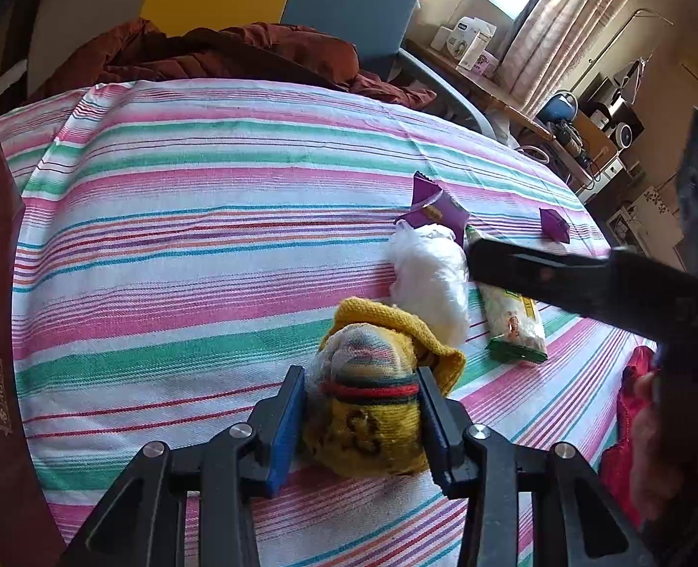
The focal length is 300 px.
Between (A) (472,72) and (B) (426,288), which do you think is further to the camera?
(A) (472,72)

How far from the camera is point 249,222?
159 mm

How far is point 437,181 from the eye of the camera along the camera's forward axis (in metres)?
0.27

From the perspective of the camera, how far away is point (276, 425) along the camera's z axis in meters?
0.08

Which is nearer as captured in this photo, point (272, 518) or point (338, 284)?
point (272, 518)

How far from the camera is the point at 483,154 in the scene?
37.5cm

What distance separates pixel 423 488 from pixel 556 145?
180.0 centimetres

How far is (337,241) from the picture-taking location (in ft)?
0.58

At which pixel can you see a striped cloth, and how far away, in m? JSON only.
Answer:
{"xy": [193, 257], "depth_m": 0.135}

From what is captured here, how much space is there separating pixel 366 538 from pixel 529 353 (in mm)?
155

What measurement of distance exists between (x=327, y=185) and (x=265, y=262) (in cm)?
8.2

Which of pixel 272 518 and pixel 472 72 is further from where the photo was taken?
pixel 472 72

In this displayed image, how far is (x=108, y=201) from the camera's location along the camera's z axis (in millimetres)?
130

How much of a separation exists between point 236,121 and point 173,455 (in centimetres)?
23.6

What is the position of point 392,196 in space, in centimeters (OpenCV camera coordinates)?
(3.3, -6.7, 22.4)

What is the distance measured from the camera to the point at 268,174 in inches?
7.35

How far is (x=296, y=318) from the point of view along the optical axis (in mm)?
139

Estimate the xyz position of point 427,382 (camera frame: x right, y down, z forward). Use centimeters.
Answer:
(2.7, 3.5, 9.9)
